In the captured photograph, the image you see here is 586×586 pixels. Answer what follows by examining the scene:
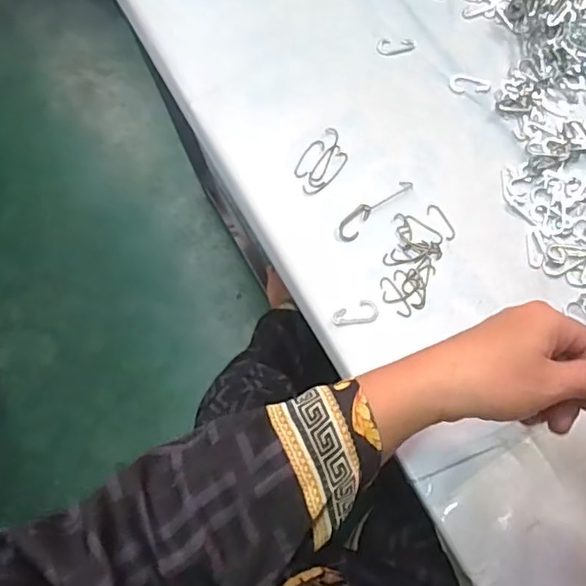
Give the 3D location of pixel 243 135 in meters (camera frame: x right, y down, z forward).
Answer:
(-0.043, -0.140, 0.488)

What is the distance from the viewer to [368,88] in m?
0.495

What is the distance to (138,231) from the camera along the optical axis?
133.8 cm

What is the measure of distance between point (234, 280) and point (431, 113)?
866 millimetres

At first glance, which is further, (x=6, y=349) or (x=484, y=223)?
(x=6, y=349)

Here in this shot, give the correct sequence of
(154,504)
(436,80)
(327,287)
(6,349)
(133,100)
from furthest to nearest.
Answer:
(133,100)
(6,349)
(436,80)
(327,287)
(154,504)

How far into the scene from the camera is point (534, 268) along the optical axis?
43.7cm

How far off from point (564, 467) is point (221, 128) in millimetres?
388

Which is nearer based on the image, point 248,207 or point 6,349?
point 248,207

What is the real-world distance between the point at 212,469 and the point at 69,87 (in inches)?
55.36

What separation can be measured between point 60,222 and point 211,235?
0.363m

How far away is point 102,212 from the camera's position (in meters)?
1.369

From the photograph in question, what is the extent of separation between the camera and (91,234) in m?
1.351

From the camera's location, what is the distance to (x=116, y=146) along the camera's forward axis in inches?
54.98

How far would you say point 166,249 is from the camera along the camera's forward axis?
1.324 metres

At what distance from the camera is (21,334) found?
1.308 meters

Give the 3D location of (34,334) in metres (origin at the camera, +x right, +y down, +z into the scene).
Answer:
(-0.559, 0.085, 1.307)

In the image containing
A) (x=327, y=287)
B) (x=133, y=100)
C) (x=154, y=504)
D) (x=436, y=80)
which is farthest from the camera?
(x=133, y=100)

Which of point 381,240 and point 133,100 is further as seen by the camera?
point 133,100

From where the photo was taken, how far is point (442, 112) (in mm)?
482

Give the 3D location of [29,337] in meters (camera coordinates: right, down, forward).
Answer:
(-0.567, 0.091, 1.304)

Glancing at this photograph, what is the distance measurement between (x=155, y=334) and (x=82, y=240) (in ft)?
0.925

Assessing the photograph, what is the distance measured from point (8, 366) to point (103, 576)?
3.818 feet
